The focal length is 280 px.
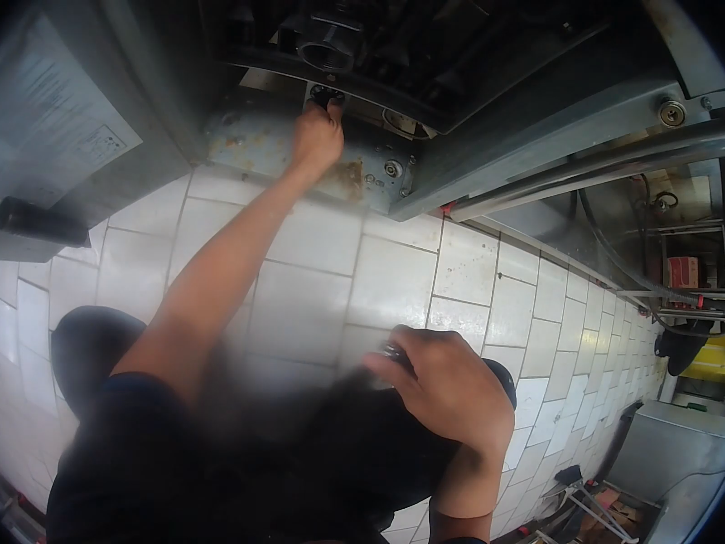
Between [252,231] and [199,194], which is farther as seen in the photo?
[199,194]

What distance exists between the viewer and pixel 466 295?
692mm

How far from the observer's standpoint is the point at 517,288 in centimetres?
74.0

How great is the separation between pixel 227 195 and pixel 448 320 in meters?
0.599

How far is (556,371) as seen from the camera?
2.608ft

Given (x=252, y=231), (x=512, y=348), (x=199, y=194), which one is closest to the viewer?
(x=252, y=231)

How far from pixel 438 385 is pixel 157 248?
0.598 metres

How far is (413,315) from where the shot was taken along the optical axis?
652mm

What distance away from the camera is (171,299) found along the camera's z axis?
0.226 metres

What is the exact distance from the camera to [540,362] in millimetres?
772

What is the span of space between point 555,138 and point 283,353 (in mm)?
568

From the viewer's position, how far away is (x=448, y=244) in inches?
26.69

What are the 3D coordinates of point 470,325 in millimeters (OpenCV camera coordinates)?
(285, 139, 691)

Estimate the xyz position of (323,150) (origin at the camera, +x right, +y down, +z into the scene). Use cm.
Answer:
(-5.0, -16.0, 33.8)

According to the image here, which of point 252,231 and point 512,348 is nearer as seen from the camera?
point 252,231

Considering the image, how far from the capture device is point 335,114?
34.2 centimetres

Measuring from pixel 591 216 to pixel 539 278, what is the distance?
0.893 feet

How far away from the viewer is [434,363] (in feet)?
0.664

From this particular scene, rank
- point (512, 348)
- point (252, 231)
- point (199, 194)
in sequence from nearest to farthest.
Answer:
1. point (252, 231)
2. point (199, 194)
3. point (512, 348)

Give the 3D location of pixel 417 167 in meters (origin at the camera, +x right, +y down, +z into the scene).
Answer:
(0.101, -0.189, 0.475)

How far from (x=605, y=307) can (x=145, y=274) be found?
166.0 cm

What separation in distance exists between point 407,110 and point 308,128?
0.132 meters
